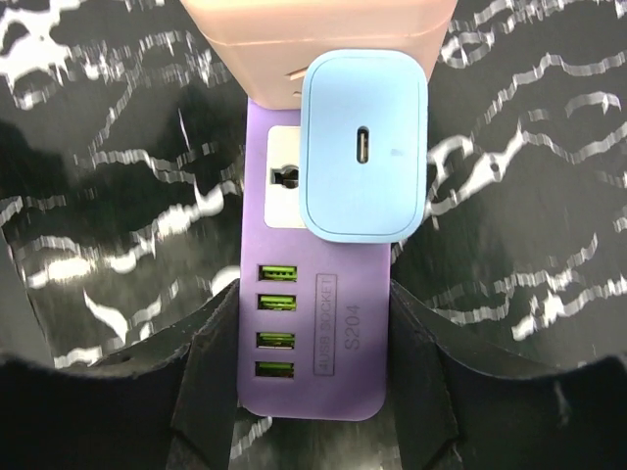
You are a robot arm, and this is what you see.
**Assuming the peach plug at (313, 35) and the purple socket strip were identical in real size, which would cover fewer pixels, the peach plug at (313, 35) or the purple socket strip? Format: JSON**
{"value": "the purple socket strip"}

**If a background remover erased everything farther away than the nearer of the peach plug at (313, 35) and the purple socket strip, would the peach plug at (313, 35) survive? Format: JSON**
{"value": "yes"}

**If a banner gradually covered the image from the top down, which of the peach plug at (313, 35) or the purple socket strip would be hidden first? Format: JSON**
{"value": "the peach plug"}

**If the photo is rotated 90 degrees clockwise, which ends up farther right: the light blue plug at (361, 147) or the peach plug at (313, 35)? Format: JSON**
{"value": "the peach plug"}

